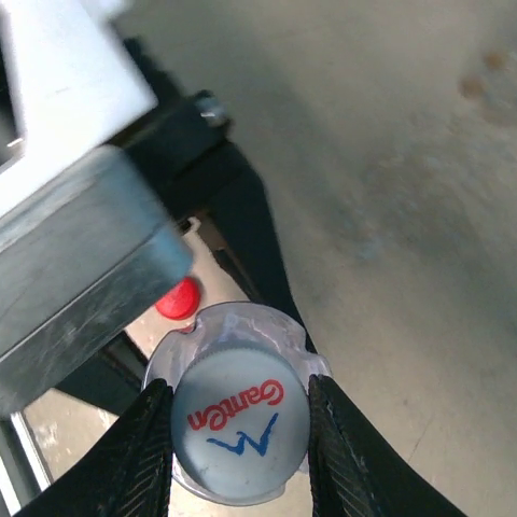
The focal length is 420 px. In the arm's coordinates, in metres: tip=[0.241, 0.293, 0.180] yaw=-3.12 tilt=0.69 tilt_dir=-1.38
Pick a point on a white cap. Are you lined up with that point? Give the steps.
White cap: at (239, 411)
Going straight down, the gripper lands at: (242, 399)
Offset right in the image ≈ 0.000 m
Offset up in the image ≈ -0.002 m
Image right, in the arm's axes = (cos(yaw), sin(yaw)) = (cos(-3.12), sin(-3.12)) = (-1.000, -0.022)
Image up, in the arm's axes = (-sin(yaw), cos(yaw)) = (0.022, -1.000)
Move = offset right · image right + offset up · image up = 0.000 · (-1.000, -0.022) + (-0.002) · (0.022, -1.000) = (0.000, 0.002) m
Goal = tip + move = (0.241, 0.293) + (0.000, 0.002) = (0.241, 0.295) m
Distance to move = √(0.000² + 0.002²) = 0.002 m
Lined up (within 0.02 m)? 0.002 < 0.02, so yes
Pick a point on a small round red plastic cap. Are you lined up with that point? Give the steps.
Small round red plastic cap: at (179, 304)
Going straight down, the gripper lands at: (242, 399)
Offset right in the image ≈ -0.065 m
Offset up in the image ≈ 0.036 m
Image right, in the arm's axes = (cos(yaw), sin(yaw)) = (cos(-3.12), sin(-3.12)) = (-1.000, -0.022)
Image up, in the arm's axes = (-sin(yaw), cos(yaw)) = (0.022, -1.000)
Move = offset right · image right + offset up · image up = -0.065 · (-1.000, -0.022) + 0.036 · (0.022, -1.000) = (0.066, -0.035) m
Goal = tip + move = (0.241, 0.293) + (0.066, -0.035) = (0.307, 0.258) m
Distance to move = √(0.066² + (-0.035)²) = 0.075 m
Lined up (within 0.02 m)? 0.075 ≥ 0.02, so no
